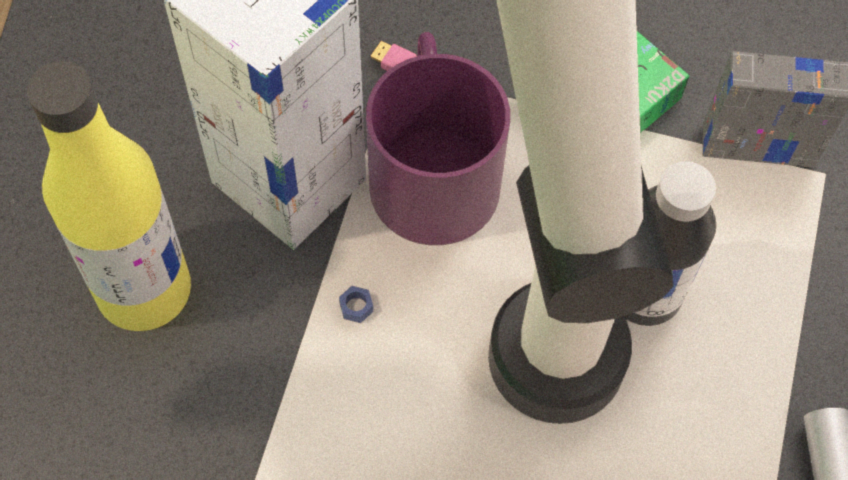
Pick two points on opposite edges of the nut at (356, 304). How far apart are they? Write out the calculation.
True size ≈ 2.4 cm
Opposite edges: (351, 286), (361, 322)
Size in the image = √((361 - 351)² + (322 - 286)²) = 37 px
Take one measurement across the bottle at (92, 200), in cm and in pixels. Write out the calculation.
True size ≈ 5.8 cm
Opposite edges: (54, 219), (154, 170)
Size in the image = √((154 - 54)² + (219 - 170)²) = 111 px
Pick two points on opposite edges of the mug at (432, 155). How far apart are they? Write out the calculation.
True size ≈ 12.1 cm
Opposite edges: (420, 243), (447, 54)
Size in the image = √((447 - 420)² + (243 - 54)²) = 191 px
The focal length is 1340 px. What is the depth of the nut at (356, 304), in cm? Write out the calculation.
Distance from the camera = focal length × true size / size in the image = 1340 × 2.4 / 37 = 86.9 cm
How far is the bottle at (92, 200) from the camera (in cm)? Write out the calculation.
Distance from the camera = focal length × true size / size in the image = 1340 × 5.8 / 111 = 70.0 cm
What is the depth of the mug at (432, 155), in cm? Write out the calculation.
Distance from the camera = focal length × true size / size in the image = 1340 × 12.1 / 191 = 84.9 cm
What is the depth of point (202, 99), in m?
0.765
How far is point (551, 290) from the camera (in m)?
0.638
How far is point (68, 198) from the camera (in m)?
0.689
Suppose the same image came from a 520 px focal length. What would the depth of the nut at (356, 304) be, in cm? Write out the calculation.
Distance from the camera = focal length × true size / size in the image = 520 × 2.4 / 37 = 33.7 cm
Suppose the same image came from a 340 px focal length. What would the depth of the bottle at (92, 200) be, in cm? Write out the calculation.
Distance from the camera = focal length × true size / size in the image = 340 × 5.8 / 111 = 17.8 cm
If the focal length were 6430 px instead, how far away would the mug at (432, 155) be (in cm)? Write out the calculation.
Distance from the camera = focal length × true size / size in the image = 6430 × 12.1 / 191 = 407.3 cm
